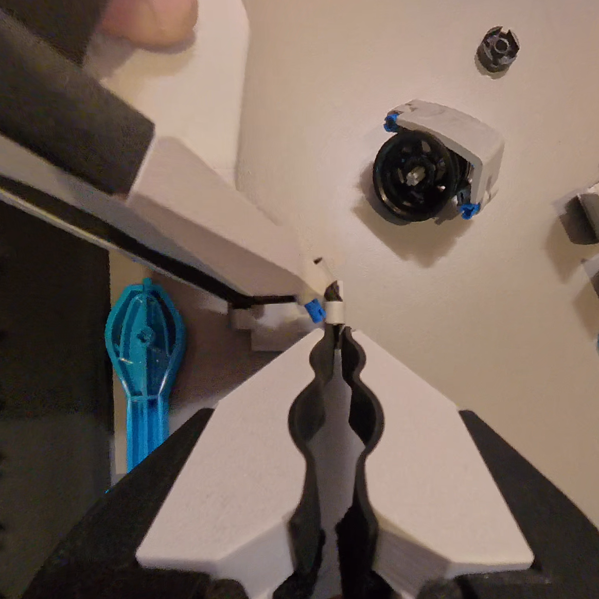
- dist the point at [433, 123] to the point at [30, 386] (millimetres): 155
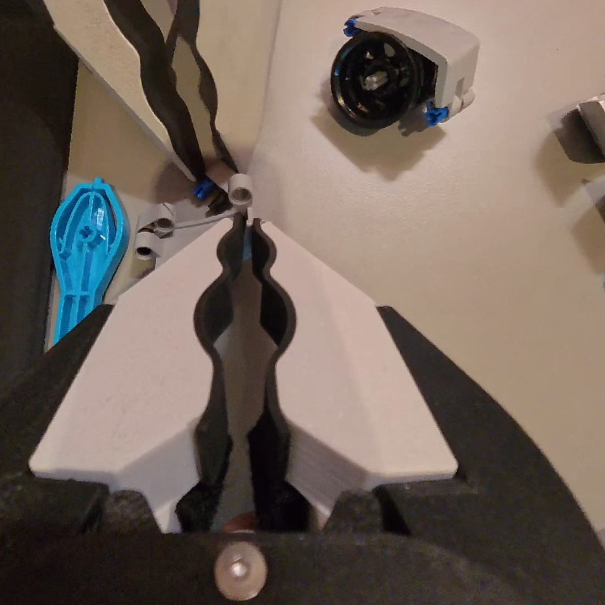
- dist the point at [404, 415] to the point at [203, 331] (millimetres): 40
